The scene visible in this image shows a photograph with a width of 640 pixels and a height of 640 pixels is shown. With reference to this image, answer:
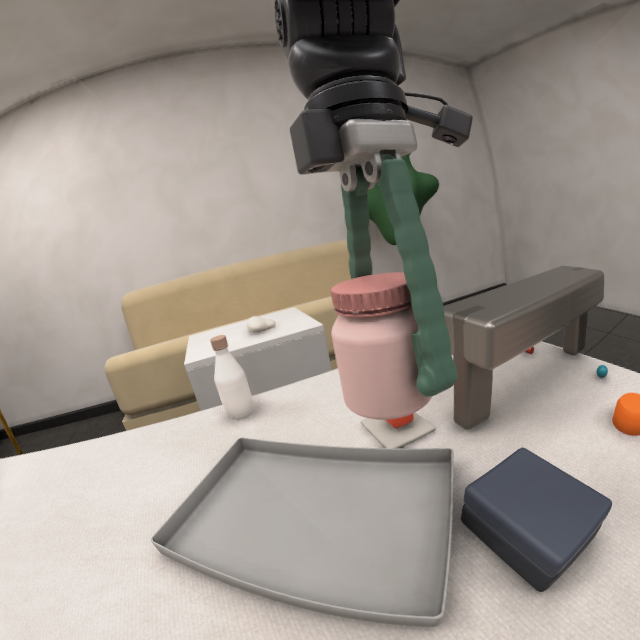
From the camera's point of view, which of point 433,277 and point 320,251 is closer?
point 433,277

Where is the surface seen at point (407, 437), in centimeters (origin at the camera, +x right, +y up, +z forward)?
(13.5, -18.1, 45.8)

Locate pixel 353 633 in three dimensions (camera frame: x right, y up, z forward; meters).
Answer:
(0.031, -0.287, 0.191)

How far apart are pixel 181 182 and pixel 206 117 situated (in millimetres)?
612

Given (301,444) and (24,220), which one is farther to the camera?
(24,220)

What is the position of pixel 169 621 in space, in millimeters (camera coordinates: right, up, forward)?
(-160, -320, 204)

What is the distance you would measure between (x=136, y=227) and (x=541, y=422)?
271.3 centimetres

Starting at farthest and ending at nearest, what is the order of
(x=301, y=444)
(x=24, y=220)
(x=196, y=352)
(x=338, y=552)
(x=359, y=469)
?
(x=24, y=220)
(x=196, y=352)
(x=301, y=444)
(x=359, y=469)
(x=338, y=552)

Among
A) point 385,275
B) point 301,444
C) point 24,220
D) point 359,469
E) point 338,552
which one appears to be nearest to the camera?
point 385,275

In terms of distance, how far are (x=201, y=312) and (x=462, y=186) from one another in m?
3.043

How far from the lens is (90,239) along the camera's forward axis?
2.075 m

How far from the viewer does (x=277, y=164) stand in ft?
8.161

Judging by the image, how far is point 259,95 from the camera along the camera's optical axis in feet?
7.504

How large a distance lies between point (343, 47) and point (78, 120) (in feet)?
9.979

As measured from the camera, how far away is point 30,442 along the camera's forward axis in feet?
6.145

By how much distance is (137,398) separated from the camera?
1518 millimetres

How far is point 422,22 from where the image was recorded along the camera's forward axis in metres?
1.969

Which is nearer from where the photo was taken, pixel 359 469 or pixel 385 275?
pixel 385 275

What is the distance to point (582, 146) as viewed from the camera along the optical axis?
206.9 cm

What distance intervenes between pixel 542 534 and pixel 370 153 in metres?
0.330

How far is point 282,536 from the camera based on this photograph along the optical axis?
322mm

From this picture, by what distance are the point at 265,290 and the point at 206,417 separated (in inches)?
69.25

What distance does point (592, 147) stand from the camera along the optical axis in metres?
1.968
